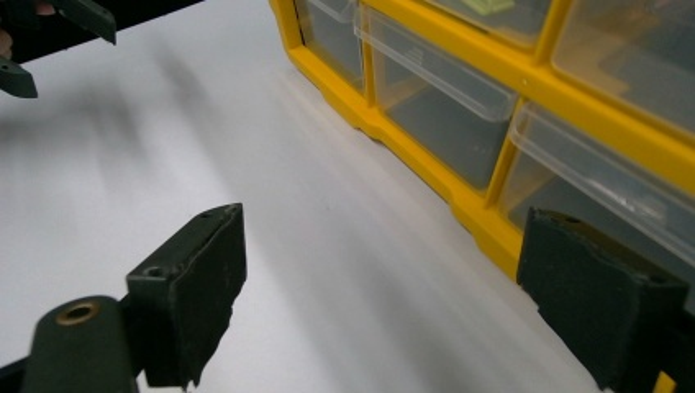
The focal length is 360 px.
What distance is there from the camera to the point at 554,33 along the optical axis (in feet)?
0.436

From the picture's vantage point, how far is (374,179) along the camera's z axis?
0.879ft

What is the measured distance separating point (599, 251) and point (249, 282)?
0.198 metres

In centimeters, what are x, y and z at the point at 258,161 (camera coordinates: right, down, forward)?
(-7.3, -2.9, 29.5)

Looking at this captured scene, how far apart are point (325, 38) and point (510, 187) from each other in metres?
0.194

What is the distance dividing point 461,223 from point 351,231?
0.241ft

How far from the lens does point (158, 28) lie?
0.463m

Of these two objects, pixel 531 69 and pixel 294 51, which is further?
pixel 294 51

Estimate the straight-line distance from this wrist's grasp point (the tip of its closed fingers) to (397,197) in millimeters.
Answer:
146

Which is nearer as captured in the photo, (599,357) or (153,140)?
(599,357)

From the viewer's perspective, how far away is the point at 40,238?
0.893 ft

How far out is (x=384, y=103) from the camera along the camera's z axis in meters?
0.264

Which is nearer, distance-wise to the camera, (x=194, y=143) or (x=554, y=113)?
(x=554, y=113)

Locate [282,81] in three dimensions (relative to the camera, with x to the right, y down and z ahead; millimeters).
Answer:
(-65, -116, 359)

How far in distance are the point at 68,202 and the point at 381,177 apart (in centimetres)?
25.8

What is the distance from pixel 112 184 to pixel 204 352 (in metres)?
0.284

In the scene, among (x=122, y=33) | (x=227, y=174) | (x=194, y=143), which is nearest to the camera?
(x=227, y=174)

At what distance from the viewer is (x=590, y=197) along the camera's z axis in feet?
0.503

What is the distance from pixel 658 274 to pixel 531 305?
0.151 meters

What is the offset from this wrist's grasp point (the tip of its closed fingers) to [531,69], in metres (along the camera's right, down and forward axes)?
(0.066, -0.058, 0.032)

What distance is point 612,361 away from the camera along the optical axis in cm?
6.8

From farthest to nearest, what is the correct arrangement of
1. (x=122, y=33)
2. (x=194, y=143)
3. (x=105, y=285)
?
(x=122, y=33), (x=194, y=143), (x=105, y=285)

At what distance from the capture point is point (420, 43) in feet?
0.622

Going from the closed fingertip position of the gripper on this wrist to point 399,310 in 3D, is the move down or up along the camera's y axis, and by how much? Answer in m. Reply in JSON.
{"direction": "down", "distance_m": 0.060}

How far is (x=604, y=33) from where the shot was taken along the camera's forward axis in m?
0.120

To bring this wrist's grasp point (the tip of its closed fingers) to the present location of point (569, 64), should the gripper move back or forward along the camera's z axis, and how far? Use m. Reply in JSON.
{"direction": "forward", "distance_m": 0.021}

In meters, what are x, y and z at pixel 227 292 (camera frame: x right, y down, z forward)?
(-0.029, 0.023, 0.085)
